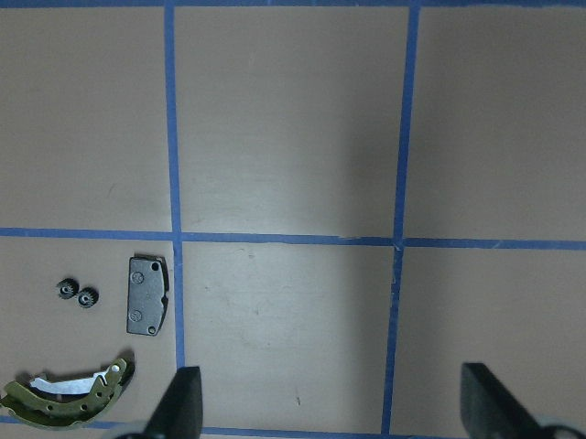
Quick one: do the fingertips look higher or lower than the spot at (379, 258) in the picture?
lower

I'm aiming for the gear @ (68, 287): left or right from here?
left

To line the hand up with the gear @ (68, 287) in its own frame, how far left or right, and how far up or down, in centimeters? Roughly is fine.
27 centimeters left, 5 centimeters down

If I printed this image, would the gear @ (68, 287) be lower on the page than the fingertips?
no

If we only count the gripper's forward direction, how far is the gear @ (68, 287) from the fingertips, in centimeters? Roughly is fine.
around 31 centimeters

